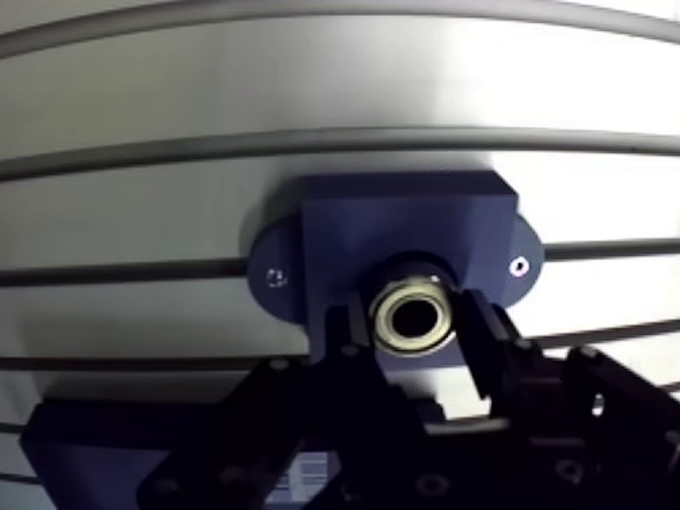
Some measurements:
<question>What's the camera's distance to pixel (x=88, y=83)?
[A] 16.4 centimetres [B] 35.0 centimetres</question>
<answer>A</answer>
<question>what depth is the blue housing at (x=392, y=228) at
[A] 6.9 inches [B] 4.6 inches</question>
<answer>A</answer>
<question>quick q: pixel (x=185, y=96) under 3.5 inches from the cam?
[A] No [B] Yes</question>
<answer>A</answer>
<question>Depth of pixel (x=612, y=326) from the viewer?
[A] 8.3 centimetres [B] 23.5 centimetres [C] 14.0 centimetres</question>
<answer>B</answer>
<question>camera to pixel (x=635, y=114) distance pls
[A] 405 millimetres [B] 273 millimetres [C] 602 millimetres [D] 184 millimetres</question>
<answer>D</answer>
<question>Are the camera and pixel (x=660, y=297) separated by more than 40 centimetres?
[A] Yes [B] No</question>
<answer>B</answer>
